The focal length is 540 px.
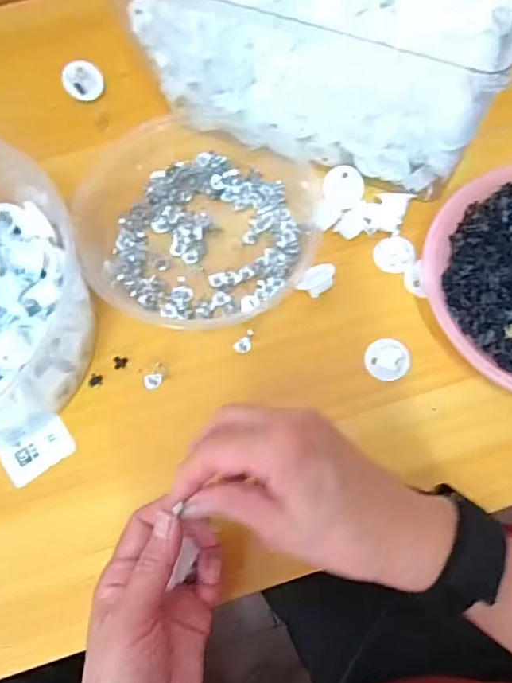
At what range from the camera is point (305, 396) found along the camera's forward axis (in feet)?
1.321

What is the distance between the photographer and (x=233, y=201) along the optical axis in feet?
1.544

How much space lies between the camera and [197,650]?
0.299 metres

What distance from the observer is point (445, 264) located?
40.8 cm

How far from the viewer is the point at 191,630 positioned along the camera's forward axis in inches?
11.85

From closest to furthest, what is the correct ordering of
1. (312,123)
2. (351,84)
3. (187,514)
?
(187,514) < (351,84) < (312,123)

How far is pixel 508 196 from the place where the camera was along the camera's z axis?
42.0 centimetres

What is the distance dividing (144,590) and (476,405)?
0.261 metres

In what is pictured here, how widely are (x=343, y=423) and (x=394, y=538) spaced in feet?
0.510

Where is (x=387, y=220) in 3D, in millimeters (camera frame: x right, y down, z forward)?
(109, -98, 445)

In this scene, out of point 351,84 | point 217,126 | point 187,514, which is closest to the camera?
point 187,514

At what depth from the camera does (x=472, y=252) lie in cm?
41.4

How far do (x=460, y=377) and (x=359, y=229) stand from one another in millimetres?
144

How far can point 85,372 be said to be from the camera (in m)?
0.421

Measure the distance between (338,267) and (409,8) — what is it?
0.215 meters

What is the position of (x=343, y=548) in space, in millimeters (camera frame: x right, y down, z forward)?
(41, 96, 243)

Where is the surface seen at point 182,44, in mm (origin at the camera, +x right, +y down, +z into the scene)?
(-51, -214, 421)

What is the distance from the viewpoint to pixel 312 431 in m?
0.255

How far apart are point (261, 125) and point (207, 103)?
0.049m

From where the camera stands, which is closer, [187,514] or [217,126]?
[187,514]

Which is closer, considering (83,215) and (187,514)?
(187,514)

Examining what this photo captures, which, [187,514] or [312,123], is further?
[312,123]

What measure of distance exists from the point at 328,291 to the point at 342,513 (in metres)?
0.229
